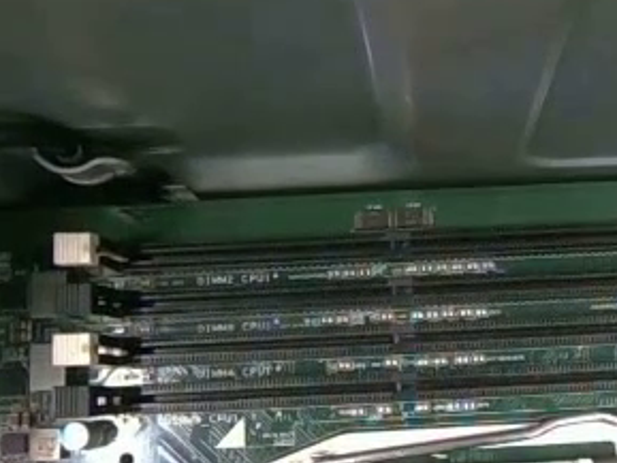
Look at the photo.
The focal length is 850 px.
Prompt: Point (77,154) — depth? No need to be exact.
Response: ~18 cm

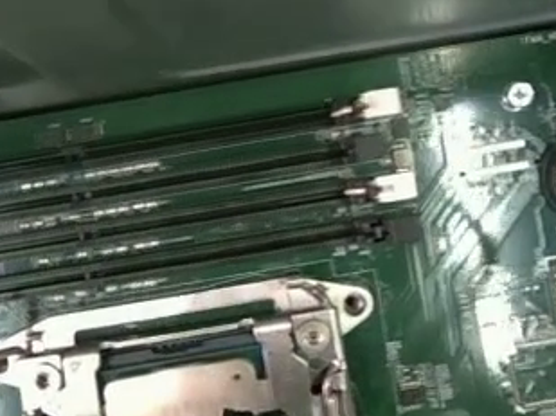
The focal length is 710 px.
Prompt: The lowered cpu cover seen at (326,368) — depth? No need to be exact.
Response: ~19 cm

